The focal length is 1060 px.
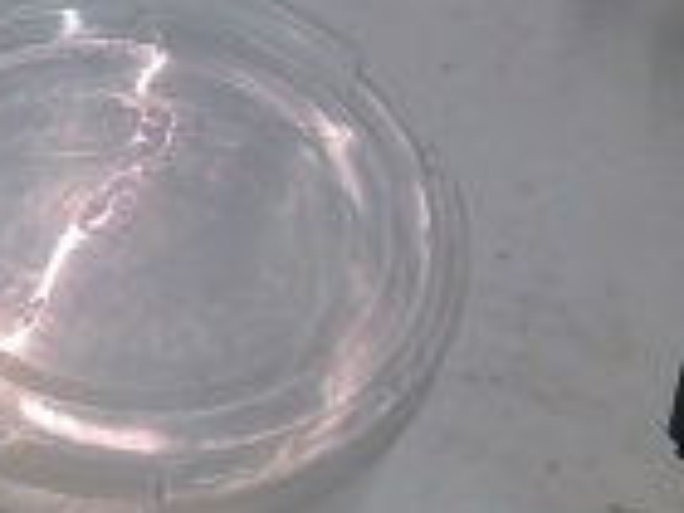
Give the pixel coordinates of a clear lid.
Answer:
(119, 222)

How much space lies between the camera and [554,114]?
15.51 inches

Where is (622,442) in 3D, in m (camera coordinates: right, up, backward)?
(0.072, -0.050, -0.314)

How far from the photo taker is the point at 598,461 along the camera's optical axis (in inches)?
12.13

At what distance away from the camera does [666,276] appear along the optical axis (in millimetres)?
359

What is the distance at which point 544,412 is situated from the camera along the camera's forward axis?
312 millimetres

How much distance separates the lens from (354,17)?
39.8 cm

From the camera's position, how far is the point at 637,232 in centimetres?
36.8

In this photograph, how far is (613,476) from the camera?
12.08 inches

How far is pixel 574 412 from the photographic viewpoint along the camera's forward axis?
1.035 feet
